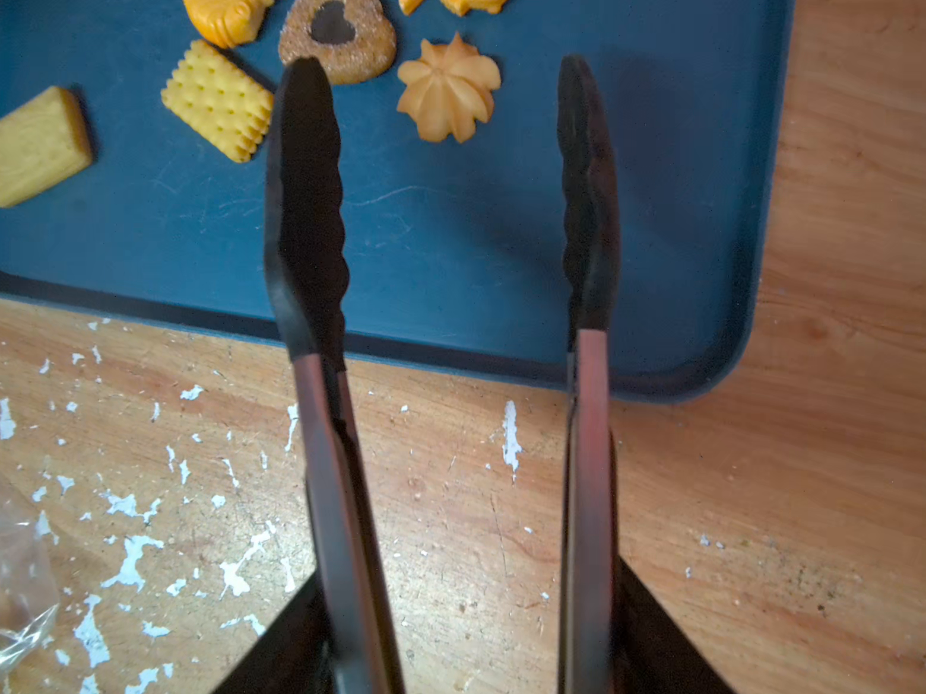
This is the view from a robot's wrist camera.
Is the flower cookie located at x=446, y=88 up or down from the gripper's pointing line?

up

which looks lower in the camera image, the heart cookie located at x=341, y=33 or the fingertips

the fingertips

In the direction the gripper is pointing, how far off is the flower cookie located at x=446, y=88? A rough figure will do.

14 cm

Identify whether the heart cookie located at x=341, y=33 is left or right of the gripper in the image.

left

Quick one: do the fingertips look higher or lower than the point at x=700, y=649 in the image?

higher

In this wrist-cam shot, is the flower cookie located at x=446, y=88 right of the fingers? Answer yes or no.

no

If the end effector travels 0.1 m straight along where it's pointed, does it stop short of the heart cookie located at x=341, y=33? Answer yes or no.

yes

